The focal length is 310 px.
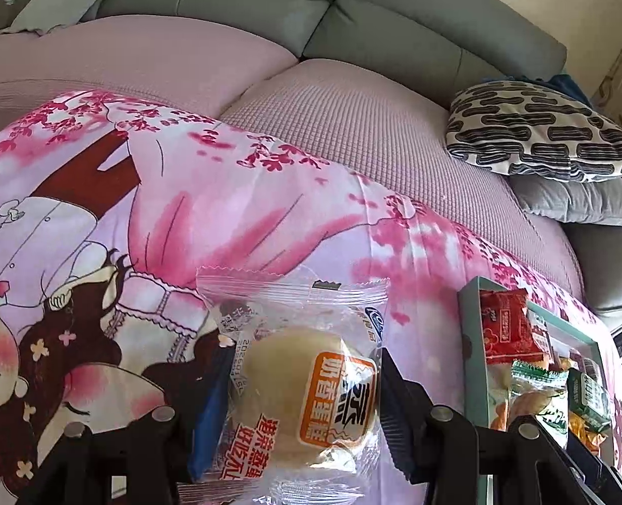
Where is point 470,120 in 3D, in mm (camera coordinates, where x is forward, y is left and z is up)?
(464, -283, 239)

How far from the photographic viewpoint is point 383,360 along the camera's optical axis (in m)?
0.105

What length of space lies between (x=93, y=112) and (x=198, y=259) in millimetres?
244

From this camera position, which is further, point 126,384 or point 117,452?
point 126,384

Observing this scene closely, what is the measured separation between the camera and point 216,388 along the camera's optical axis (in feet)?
0.287

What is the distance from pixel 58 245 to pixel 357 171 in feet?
1.030

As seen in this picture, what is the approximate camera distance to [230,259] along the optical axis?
0.698 ft

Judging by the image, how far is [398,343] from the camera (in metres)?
0.218

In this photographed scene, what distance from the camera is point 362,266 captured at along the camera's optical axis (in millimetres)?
253

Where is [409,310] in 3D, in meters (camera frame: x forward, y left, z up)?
(0.242, -0.081, -0.046)

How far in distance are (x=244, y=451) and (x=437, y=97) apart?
916mm

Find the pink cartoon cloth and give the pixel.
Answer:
(99,242)

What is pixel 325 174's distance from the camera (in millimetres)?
314

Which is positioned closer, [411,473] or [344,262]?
[411,473]

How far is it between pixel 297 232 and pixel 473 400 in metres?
0.195

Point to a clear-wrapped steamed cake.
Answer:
(300, 393)

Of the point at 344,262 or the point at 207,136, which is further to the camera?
the point at 207,136

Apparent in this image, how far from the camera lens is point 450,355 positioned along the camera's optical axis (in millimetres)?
227

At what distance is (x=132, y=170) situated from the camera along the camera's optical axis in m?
0.224
